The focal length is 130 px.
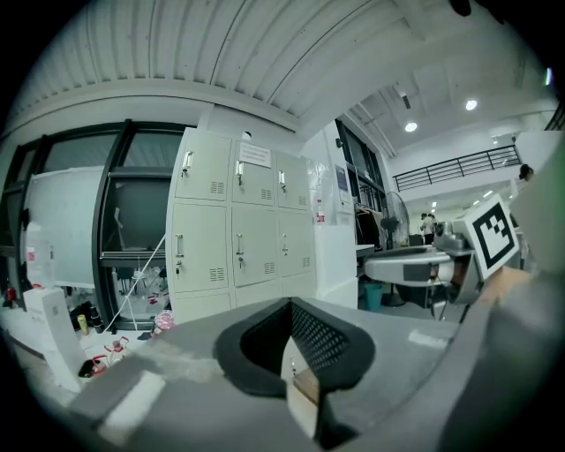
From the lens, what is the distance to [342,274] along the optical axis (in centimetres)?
102.4

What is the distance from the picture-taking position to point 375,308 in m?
1.18

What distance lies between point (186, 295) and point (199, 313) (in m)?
0.11

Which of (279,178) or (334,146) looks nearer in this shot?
(279,178)

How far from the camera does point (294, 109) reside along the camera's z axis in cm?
144.9

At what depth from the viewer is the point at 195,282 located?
0.53 meters

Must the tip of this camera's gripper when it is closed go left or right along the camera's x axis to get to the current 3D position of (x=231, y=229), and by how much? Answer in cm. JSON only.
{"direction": "left", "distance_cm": 28.5}

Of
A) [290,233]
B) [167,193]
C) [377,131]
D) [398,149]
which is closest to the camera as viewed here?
[290,233]

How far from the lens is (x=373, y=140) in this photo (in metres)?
4.00

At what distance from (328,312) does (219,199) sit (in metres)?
0.71

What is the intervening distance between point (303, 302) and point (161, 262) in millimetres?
1400

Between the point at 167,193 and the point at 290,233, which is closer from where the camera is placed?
the point at 290,233

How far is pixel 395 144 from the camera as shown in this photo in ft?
13.60

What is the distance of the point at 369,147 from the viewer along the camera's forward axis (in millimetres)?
4309

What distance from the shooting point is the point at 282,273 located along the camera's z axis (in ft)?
2.62

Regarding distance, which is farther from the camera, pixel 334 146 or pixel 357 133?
pixel 357 133

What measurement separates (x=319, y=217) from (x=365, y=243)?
1.50 m

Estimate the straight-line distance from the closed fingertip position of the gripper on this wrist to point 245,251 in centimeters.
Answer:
62.6

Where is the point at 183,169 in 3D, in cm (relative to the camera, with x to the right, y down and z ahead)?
(-51.6, -29.7, 55.0)

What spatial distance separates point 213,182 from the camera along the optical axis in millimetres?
640

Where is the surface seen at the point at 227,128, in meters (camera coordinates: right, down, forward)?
(-0.617, -1.073, 1.170)

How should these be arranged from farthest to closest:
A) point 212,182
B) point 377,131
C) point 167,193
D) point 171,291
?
point 377,131
point 167,193
point 212,182
point 171,291

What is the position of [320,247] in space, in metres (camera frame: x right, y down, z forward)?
(0.263, 0.142, 0.948)

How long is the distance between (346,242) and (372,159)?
523.0 cm

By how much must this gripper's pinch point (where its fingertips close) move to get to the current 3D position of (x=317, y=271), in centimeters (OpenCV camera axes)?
(23.4, 27.0, 84.3)

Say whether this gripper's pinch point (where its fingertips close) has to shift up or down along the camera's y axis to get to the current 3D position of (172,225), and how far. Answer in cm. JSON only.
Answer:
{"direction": "up", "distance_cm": 6.6}

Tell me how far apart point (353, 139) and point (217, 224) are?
5042 mm
